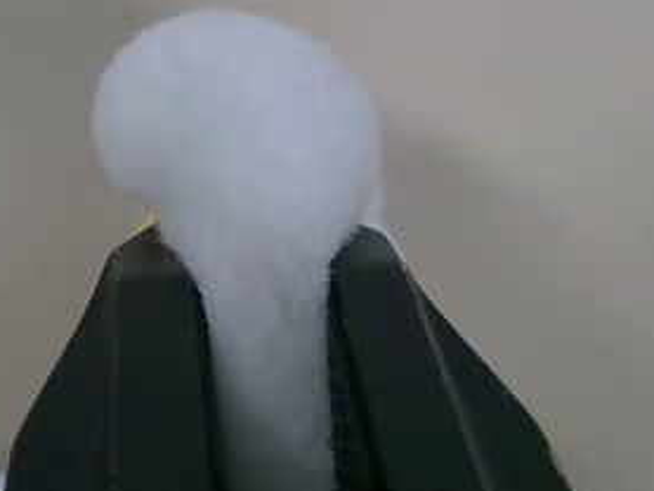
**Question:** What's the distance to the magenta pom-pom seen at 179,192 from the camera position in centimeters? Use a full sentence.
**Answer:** I can't see the magenta pom-pom here.

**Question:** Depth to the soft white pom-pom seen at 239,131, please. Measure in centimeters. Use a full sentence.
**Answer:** Along the camera's viewing axis, the soft white pom-pom seen at 239,131 is 7.6 cm out.

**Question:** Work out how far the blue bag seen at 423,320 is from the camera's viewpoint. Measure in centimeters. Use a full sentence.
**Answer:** This image doesn't seem to have a blue bag in it.

